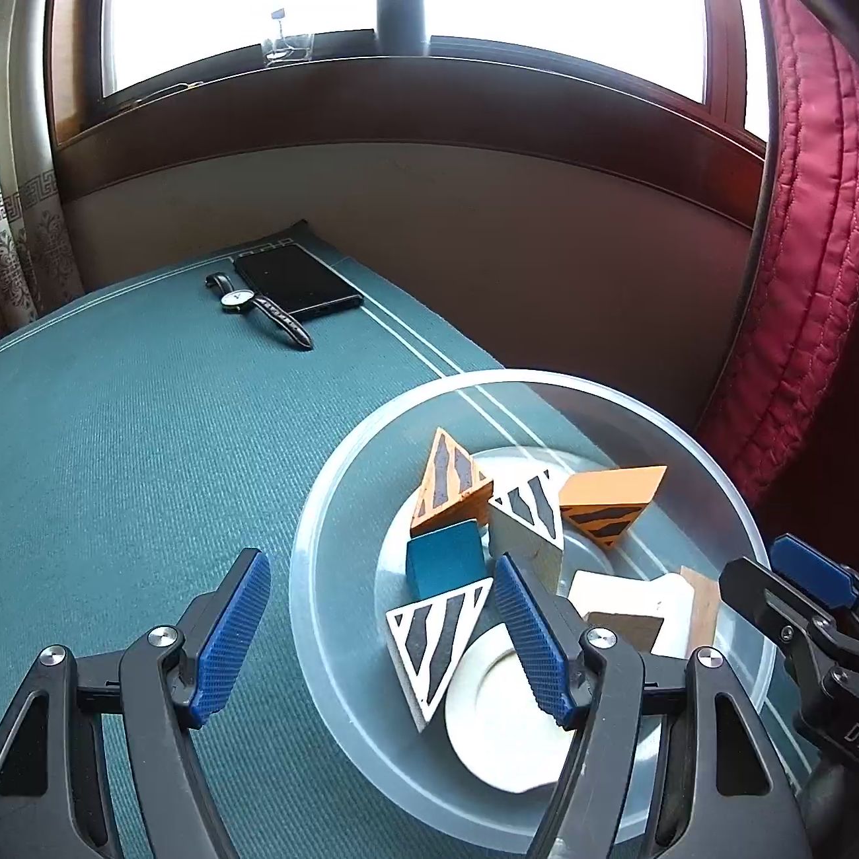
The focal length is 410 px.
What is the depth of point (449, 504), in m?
0.154
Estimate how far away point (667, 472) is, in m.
0.188
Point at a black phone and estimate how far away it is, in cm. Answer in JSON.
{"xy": [300, 281], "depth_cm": 34.3}
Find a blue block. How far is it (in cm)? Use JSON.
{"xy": [445, 565], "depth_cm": 14.8}
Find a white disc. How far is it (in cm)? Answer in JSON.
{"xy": [505, 721], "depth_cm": 10.7}
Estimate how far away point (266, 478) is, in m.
0.203
